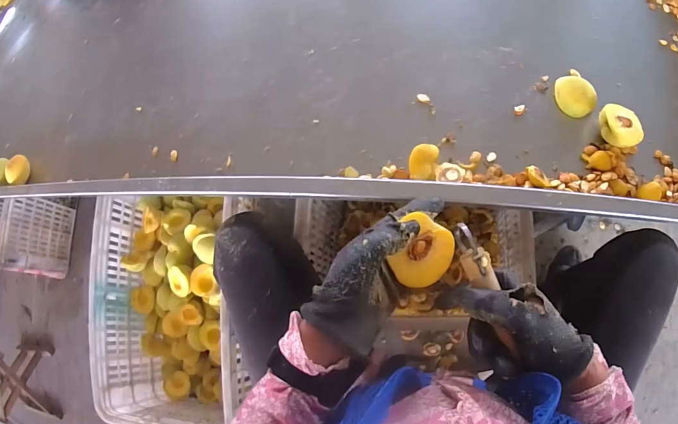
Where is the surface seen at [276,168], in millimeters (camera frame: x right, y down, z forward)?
(-80, -56, 502)

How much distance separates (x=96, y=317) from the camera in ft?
2.24

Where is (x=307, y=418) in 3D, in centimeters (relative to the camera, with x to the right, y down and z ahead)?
(-3.3, 18.1, 31.7)

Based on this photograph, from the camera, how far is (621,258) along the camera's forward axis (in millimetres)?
374

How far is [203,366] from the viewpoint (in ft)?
2.63

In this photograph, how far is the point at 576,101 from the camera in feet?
1.36

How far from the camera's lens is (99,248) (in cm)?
71.8

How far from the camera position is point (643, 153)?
1.322ft

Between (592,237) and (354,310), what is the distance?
68.7 centimetres

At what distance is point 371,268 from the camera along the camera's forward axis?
1.038 ft

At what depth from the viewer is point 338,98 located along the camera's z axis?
0.51m

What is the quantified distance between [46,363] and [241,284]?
3.809ft

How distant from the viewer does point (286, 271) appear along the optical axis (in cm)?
45.3

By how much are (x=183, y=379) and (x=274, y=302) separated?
52.8 centimetres

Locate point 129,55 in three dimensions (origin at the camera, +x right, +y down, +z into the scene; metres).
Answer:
(-0.404, -0.297, 0.627)
